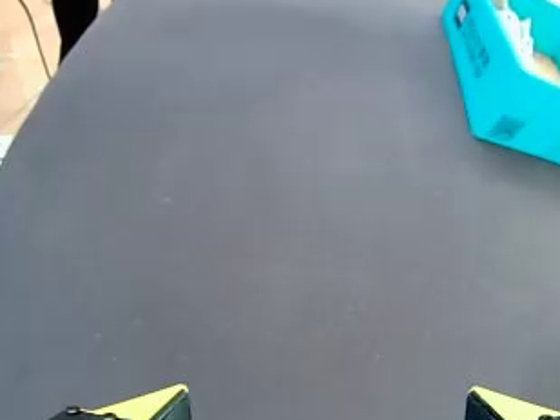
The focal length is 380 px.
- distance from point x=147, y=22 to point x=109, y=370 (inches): 21
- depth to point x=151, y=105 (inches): 19
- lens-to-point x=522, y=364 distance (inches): 13
